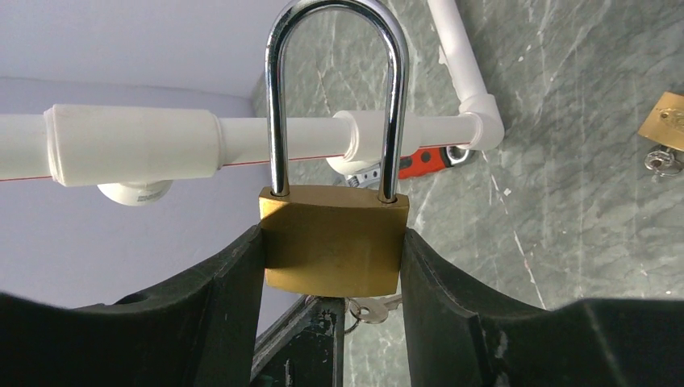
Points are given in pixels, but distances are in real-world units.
> Can you estimate how far pixel (349, 44) is from pixel (337, 53)?
Looks like 0.033 m.
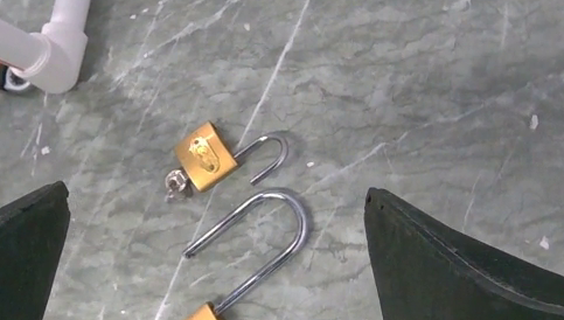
> Can you estimate how far pixel (345, 5) is from pixel (78, 174)?
Looks like 0.223 m.
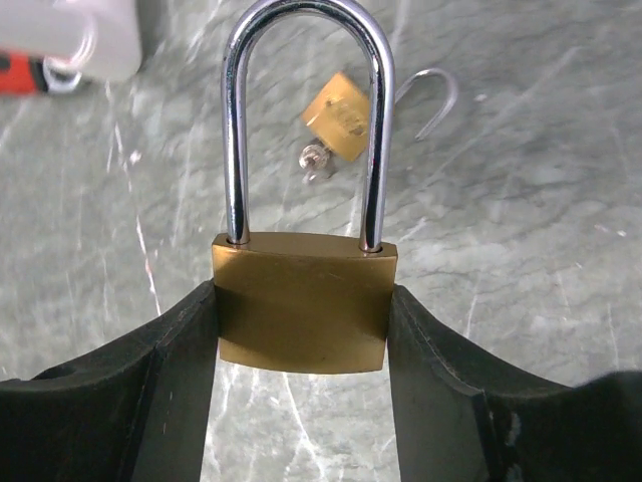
> Can you estimate how far pixel (164, 144) is from pixel (141, 423)?
Looks like 0.215 m.
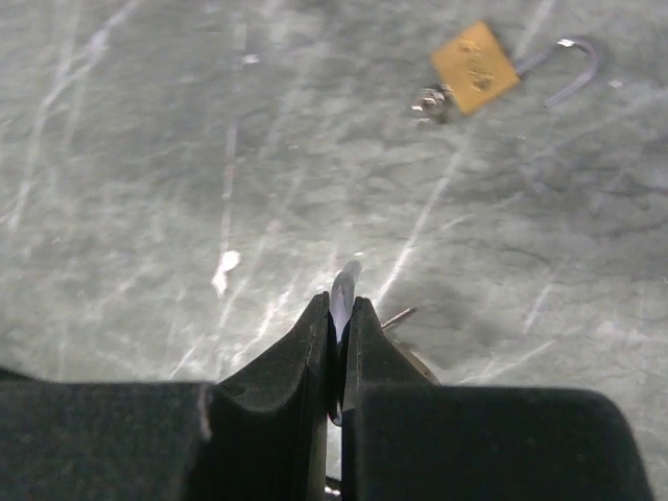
> Can you estimate how far pixel (257, 218) is from pixel (293, 142)?
Looks like 0.053 m.
